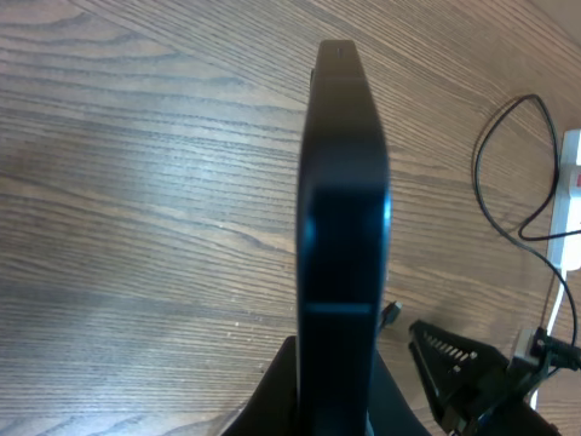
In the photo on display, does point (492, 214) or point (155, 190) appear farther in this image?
point (492, 214)

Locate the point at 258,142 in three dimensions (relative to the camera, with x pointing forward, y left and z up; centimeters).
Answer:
(34.4, 2.7, 6.6)

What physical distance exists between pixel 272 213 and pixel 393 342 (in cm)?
20.9

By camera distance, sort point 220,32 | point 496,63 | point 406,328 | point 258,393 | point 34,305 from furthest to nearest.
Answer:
point 496,63
point 406,328
point 220,32
point 34,305
point 258,393

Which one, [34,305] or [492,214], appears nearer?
[34,305]

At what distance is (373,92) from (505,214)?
10.29 inches

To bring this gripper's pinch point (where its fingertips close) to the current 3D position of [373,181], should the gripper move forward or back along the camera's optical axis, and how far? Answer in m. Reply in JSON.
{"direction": "back", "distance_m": 0.046}

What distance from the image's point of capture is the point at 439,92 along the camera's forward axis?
435 millimetres

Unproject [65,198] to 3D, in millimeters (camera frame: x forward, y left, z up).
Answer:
(285, 156, 14)

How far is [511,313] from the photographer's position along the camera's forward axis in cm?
52.9

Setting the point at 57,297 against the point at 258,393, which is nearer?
the point at 258,393

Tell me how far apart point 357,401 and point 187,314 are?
0.947 feet

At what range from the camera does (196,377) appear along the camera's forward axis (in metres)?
0.337

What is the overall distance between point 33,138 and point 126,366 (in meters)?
0.178

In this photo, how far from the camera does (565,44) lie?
0.539m

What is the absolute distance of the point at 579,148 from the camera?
529mm

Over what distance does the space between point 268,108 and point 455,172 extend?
0.807 ft

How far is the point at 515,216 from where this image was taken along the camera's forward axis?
51.5 cm

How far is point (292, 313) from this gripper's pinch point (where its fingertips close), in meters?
0.283

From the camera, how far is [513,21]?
48.3cm

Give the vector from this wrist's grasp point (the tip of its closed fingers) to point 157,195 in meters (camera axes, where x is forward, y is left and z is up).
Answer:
(0.216, 0.107, 0.051)

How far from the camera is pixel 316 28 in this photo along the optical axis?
0.360 m

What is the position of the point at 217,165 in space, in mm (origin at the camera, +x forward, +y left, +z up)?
(330, 60, 44)

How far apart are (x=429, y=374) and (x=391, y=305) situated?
89 mm

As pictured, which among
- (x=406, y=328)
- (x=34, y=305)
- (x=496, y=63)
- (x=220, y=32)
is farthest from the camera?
(x=496, y=63)

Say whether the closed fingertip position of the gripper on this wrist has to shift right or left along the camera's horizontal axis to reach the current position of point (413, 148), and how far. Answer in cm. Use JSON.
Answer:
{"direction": "right", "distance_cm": 12.9}

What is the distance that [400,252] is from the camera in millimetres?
428
